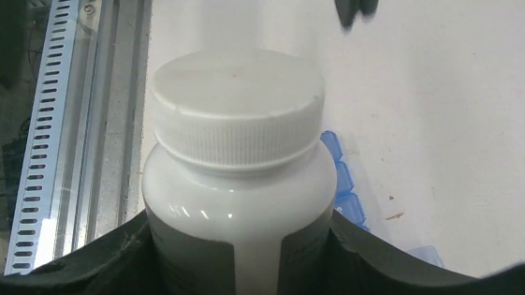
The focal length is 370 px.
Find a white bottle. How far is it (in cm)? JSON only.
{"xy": [239, 176], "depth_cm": 7.8}
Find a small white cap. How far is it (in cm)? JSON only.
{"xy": [235, 109], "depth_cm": 7.2}
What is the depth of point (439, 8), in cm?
36.9
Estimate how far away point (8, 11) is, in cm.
10.0
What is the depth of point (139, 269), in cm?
8.9
